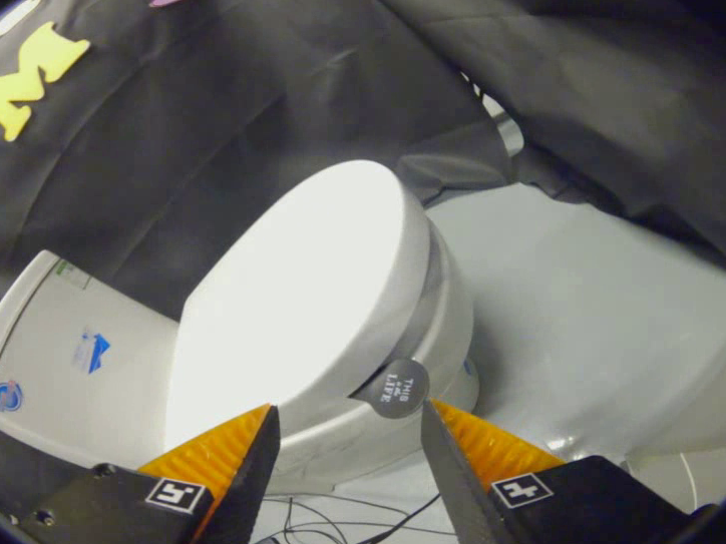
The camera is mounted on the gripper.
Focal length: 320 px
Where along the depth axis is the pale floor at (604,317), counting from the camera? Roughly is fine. 465 millimetres
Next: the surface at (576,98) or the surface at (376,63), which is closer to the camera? The surface at (576,98)
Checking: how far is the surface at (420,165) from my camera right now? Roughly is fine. 932 millimetres
